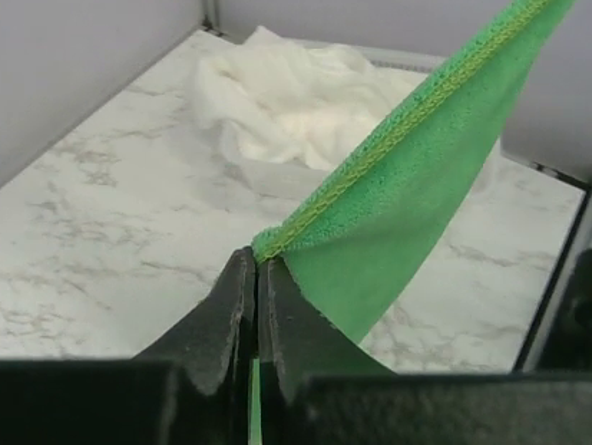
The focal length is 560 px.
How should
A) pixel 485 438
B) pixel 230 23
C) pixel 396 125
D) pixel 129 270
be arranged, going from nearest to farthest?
1. pixel 485 438
2. pixel 396 125
3. pixel 129 270
4. pixel 230 23

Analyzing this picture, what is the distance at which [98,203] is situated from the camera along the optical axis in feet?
2.56

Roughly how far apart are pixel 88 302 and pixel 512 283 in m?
0.53

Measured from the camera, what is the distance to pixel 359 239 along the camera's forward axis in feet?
0.59

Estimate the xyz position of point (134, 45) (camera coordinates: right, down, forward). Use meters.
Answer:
(-0.274, -0.299, 0.918)

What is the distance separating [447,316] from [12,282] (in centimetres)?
54.7

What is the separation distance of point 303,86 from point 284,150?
0.09 metres

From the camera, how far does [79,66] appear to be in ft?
2.74

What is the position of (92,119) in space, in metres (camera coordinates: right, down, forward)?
(-0.327, -0.165, 0.875)

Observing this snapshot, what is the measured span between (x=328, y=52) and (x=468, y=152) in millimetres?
650

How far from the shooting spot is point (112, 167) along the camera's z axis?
81.8 centimetres

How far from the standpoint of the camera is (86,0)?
79.1 cm

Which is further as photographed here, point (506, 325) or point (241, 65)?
point (241, 65)

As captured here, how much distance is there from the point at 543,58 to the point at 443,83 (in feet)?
2.34

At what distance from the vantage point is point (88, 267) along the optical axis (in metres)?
0.72

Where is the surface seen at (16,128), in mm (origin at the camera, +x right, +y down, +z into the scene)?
(-406, -136, 784)

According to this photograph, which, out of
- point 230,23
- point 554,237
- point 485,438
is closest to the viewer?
point 485,438

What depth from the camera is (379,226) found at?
0.18m

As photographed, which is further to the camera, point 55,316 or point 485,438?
point 55,316

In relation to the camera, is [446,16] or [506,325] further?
[446,16]

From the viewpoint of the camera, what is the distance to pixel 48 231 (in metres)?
0.75

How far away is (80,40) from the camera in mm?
817

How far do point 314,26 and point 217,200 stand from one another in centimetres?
37.7
